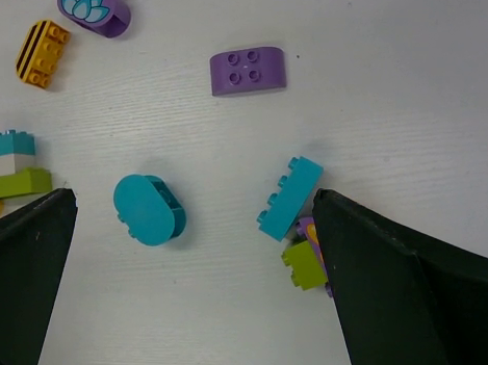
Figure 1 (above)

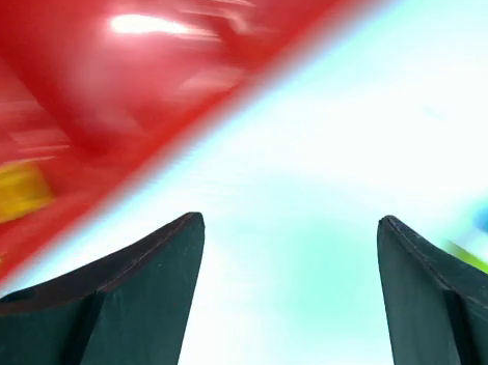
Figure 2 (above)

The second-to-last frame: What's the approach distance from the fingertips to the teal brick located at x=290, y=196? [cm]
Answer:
8.5 centimeters
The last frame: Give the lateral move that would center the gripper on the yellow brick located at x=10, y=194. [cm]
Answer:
19.9 centimeters left
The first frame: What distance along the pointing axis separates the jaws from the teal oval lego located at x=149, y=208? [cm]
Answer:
9.3 centimeters
